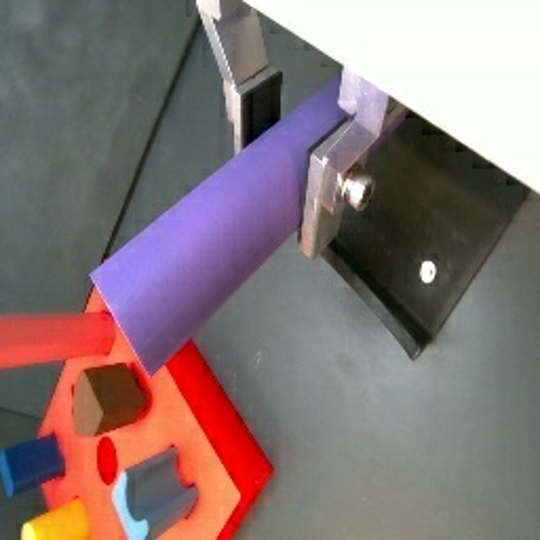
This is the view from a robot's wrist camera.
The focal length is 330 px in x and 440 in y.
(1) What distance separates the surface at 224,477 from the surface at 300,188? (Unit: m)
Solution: The direct distance between the surface at 224,477 and the surface at 300,188 works out to 0.191 m.
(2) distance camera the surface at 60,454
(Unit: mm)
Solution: Measured from the camera, the surface at 60,454 is 371 mm away.
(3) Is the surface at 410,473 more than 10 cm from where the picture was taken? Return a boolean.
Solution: True
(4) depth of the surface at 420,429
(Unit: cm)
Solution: The surface at 420,429 has a depth from the camera of 22.9 cm.
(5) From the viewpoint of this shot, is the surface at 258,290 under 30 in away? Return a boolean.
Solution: True
